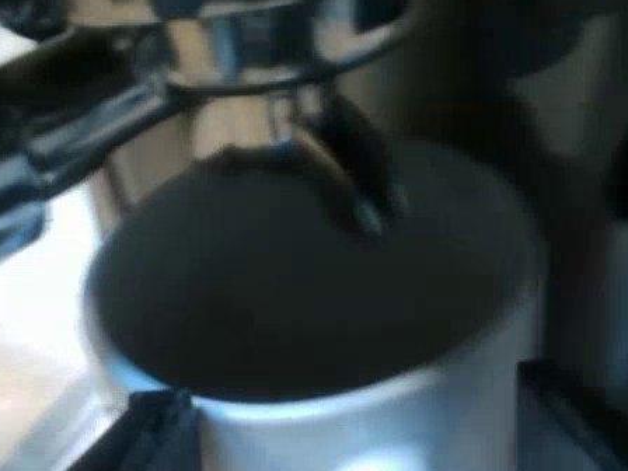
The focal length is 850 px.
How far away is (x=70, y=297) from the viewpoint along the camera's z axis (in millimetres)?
395

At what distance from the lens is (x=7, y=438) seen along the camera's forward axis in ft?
1.07

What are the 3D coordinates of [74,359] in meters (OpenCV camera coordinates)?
(-0.099, 0.052, 0.361)

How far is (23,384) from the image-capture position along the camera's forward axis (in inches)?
13.87

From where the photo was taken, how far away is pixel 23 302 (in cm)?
39.7

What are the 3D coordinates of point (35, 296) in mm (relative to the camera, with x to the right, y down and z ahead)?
(-127, 28, 399)

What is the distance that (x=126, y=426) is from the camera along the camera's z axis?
108 millimetres

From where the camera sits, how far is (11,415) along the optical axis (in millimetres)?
339

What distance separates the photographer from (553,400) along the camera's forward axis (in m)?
0.10

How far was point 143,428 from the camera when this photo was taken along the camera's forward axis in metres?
0.11

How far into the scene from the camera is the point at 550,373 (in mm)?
109

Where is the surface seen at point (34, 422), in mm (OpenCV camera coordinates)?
(-106, 71, 331)
